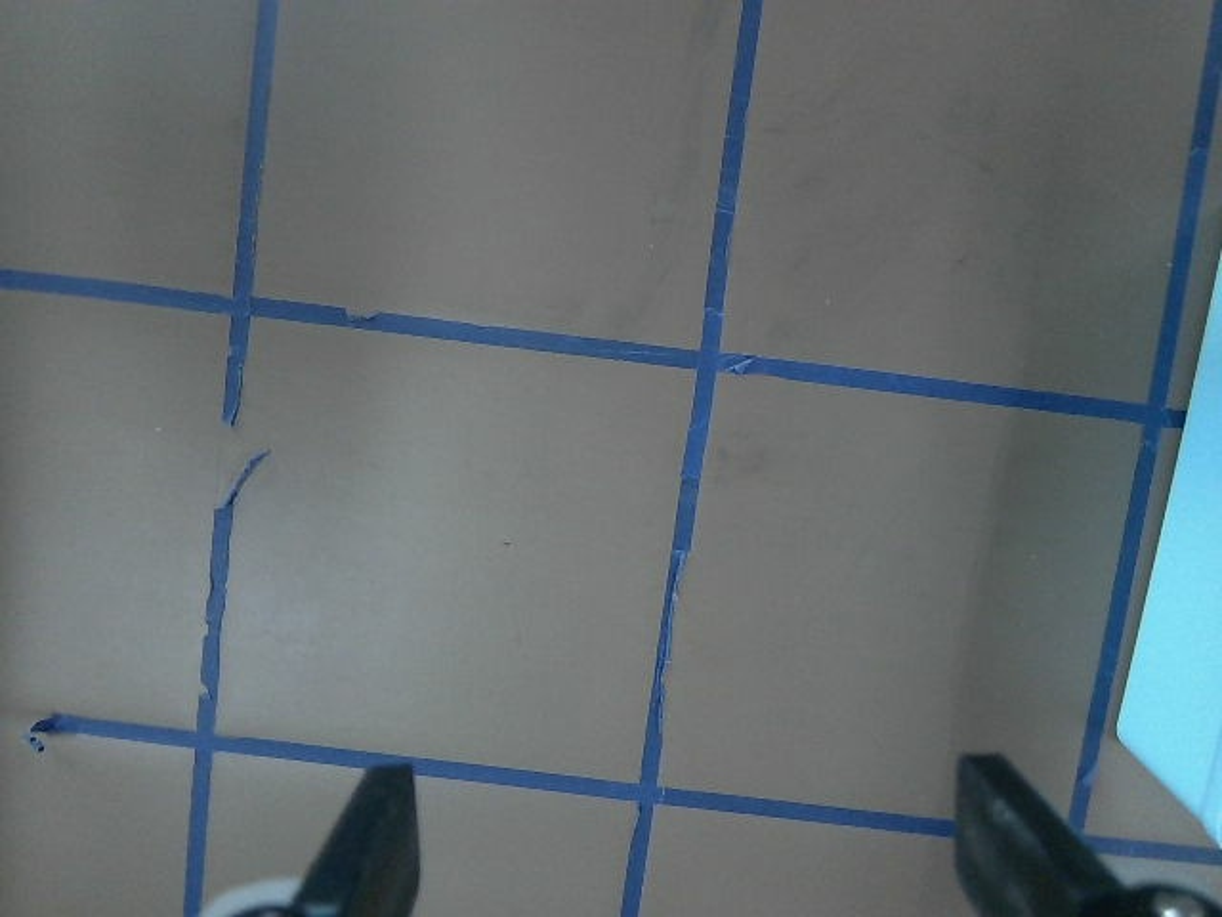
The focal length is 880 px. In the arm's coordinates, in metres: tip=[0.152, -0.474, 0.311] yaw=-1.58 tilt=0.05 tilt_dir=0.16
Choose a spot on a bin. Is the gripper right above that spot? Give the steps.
Bin: at (1188, 650)
Where the gripper would land: (645, 541)
Error right in the image ≈ 0.262 m
Error up in the image ≈ -0.052 m
Image right, in the arm's axes = (cos(yaw), sin(yaw)) = (cos(-1.58), sin(-1.58)) = (-0.009, -1.000)
Image up, in the arm's axes = (-sin(yaw), cos(yaw)) = (1.000, -0.009)
Move = error right · image right + error up · image up = 0.262 · (-0.009, -1.000) + (-0.052) · (1.000, -0.009) = (-0.054, -0.262) m
Goal = tip + move = (0.152, -0.474) + (-0.054, -0.262) = (0.098, -0.736) m
Distance to move = √((-0.054)² + (-0.262)²) = 0.268 m
Lined up (within 0.02 m)? 0.268 ≥ 0.02, so no
